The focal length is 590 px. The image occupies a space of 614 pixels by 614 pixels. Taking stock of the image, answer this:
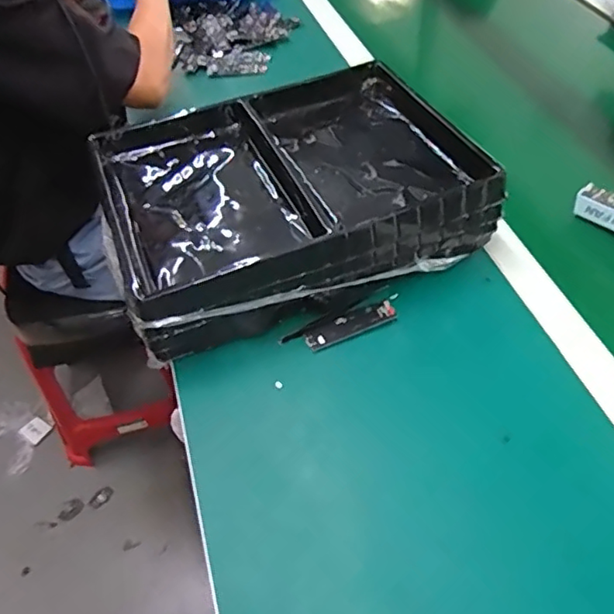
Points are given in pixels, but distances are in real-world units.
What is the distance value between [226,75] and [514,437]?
694mm

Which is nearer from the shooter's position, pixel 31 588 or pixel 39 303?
pixel 39 303

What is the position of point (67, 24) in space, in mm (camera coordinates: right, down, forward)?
(-290, -343, 713)

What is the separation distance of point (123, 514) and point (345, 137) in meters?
0.923

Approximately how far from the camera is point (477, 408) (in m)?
0.518

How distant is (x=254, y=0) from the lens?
3.480ft

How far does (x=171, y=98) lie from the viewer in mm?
888

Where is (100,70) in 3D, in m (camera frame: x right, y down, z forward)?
(-0.279, -0.319, 0.794)

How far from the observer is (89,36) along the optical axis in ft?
2.437

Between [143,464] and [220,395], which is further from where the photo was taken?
[143,464]

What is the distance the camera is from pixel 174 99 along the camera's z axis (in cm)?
88.7

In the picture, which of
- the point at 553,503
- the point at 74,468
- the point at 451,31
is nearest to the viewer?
the point at 553,503

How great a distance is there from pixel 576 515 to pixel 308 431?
0.734 ft

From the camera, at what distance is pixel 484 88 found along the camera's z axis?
1.730 metres

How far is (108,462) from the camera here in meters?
1.272

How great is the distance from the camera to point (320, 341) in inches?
22.22

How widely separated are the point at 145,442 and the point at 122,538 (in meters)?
0.193

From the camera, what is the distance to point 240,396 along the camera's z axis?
1.768 feet

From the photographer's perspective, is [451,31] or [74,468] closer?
[74,468]

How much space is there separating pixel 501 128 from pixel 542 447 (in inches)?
57.12

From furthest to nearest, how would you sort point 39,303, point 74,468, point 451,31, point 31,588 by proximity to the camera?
point 451,31, point 74,468, point 31,588, point 39,303

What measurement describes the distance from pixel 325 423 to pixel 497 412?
0.495 ft

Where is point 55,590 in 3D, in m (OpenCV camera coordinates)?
(-0.494, 0.556, 1.153)
